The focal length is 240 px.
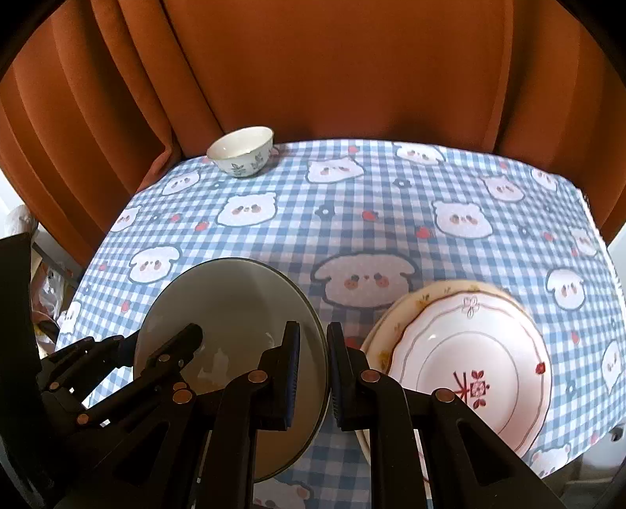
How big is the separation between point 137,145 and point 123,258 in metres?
0.36

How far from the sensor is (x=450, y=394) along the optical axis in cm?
6.3

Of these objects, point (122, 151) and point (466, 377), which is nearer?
point (466, 377)

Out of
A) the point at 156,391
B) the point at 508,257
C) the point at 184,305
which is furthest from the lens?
the point at 508,257

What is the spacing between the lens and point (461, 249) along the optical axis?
0.923ft

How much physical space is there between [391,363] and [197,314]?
0.478 ft

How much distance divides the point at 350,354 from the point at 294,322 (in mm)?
33

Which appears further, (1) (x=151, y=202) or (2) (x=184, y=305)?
(1) (x=151, y=202)

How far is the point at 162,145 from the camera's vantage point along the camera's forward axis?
54.5cm

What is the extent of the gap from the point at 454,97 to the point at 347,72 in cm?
20.5

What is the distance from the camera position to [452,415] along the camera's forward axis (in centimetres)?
5.4

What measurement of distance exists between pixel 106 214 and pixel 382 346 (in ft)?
2.96

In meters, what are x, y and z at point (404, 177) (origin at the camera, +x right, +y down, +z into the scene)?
(0.156, -0.133, 0.380)

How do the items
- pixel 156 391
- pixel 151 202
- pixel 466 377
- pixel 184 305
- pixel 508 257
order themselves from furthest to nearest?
pixel 151 202, pixel 508 257, pixel 466 377, pixel 184 305, pixel 156 391

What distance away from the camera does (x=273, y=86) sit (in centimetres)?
37.9

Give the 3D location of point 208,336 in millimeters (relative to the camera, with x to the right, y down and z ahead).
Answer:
(-70, 54, 144)

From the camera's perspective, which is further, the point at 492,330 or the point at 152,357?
the point at 492,330

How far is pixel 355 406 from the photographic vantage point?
0.215ft

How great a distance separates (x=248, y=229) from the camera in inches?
13.54

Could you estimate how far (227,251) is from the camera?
32.3 cm

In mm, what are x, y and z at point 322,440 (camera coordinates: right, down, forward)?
(9, 170, 175)

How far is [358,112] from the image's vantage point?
1.356 ft

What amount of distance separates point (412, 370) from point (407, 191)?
10.98 inches
